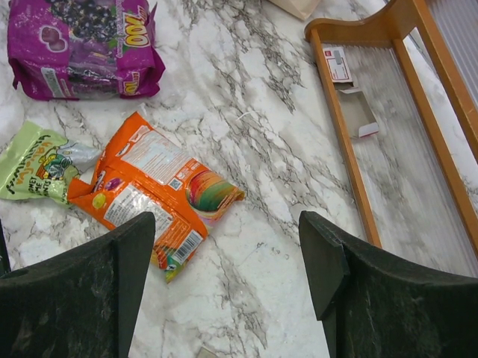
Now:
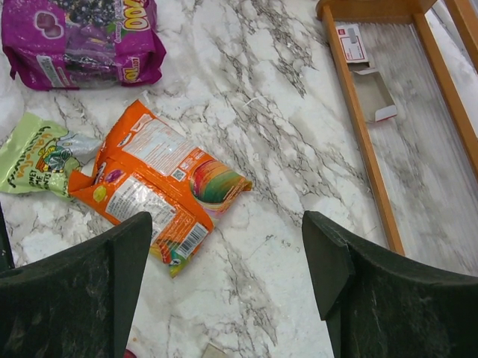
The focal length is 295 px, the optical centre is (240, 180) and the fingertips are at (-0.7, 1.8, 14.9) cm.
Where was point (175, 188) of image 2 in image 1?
[171, 196]
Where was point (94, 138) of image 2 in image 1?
[93, 147]
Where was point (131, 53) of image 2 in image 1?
[132, 68]
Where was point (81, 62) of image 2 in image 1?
[84, 75]
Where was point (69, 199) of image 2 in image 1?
[67, 206]
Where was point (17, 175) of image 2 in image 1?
[16, 182]
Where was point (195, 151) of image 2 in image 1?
[191, 161]
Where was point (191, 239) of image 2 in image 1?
[186, 245]
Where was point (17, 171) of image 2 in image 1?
[17, 178]
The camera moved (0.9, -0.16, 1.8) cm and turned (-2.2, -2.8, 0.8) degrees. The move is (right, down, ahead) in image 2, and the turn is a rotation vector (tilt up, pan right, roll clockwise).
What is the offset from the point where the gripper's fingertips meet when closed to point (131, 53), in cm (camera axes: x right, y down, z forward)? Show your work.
Same point in image 1: (132, 68)
Lens distortion: small
Without the rotation = (132, 68) rotated by (2.2, 2.8, -0.8) degrees = (145, 58)
Shift in x = 145 - 131 = 14 px
Pixels from centre = 145 - 240 = -95 px
Depth = (focal length * move right - pixels from centre * move ahead) / shift = (295 * 0.9 - (-95) * 1.8) / 14 = (265.5 - (-171)) / 14 = 436.5 / 14 = 31.2 cm
Right of the camera: about -11.6 cm
Down from the camera: about -13.6 cm
From the fingertips = (right, down, depth) - fingertips = (-11.6, -13.6, 31.2) - (-0.7, 1.8, 14.9) = (-10.9, -15.4, 16.3) cm
If I closed now, would that point be between the fingertips? no
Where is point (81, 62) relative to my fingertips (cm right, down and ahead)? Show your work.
Same point in image 1: (84, 75)
Lens distortion: small
Without the rotation = (84, 75) rotated by (2.2, 2.8, -0.8) degrees = (98, 67)
Shift in x = 98 - 81 = 17 px
Pixels from centre = 98 - 240 = -142 px
Depth = (focal length * move right - pixels from centre * move ahead) / shift = (295 * 0.9 - (-142) * 1.8) / 17 = (265.5 - (-255.6)) / 17 = 521.1 / 17 = 30.7 cm
Right of the camera: about -16.7 cm
Down from the camera: about -12.5 cm
From the fingertips = (right, down, depth) - fingertips = (-16.7, -12.5, 30.7) - (-0.7, 1.8, 14.9) = (-16.0, -14.3, 15.8) cm
If I closed now, would that point be between the fingertips? no
